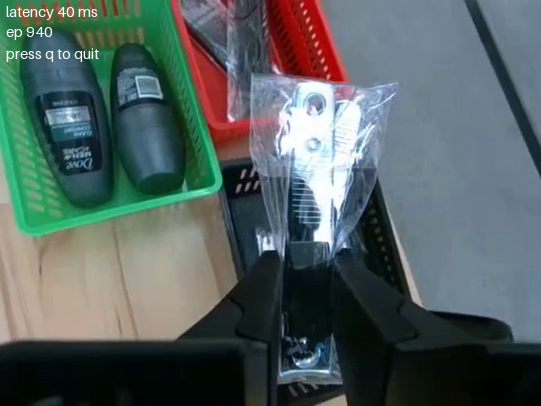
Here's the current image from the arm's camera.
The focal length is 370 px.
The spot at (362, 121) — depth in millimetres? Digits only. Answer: 101
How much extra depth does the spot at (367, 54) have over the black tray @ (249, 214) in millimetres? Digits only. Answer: 1103
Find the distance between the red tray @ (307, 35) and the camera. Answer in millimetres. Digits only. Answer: 285
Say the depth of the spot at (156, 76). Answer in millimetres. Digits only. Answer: 257
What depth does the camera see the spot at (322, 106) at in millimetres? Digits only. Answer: 101
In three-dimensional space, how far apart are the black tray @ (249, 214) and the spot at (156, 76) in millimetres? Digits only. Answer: 120
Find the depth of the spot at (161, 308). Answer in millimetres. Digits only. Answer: 252
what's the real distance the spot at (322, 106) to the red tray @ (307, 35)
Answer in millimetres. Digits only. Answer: 212
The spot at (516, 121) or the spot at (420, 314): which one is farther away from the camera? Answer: spot at (516, 121)
